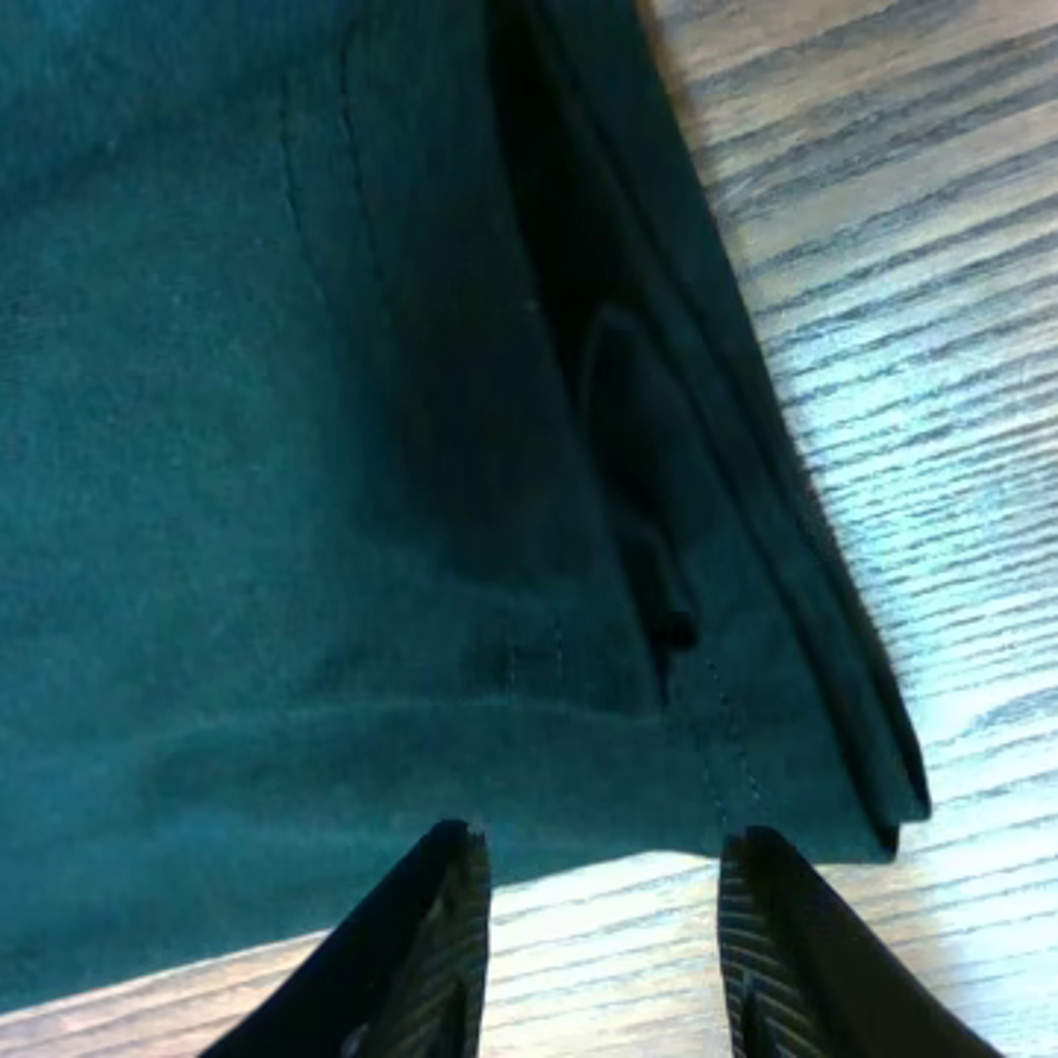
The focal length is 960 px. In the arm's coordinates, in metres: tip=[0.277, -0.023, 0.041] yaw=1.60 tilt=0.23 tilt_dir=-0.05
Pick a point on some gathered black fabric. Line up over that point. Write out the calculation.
Gathered black fabric: at (245, 530)
Spot straight below the gripper: (607, 583)
Offset right in the picture ≈ -0.049 m
Offset up in the picture ≈ 0.006 m
Picture right, in the arm's axes = (cos(yaw), sin(yaw)) = (cos(1.60), sin(1.60)) = (-0.029, 1.000)
Picture up, in the arm's axes = (-sin(yaw), cos(yaw)) = (-1.000, -0.029)
Move = offset right * picture right + offset up * picture up = -0.049 * (-0.029, 1.000) + 0.006 * (-1.000, -0.029) = (-0.005, -0.049) m
Goal = tip + move = (0.277, -0.023) + (-0.005, -0.049) = (0.272, -0.072) m
Distance to move = sqrt((-0.005)^2 + (-0.049)^2) = 0.049 m
Already lined up (within 0.02 m)? 0.049 >= 0.02, so no
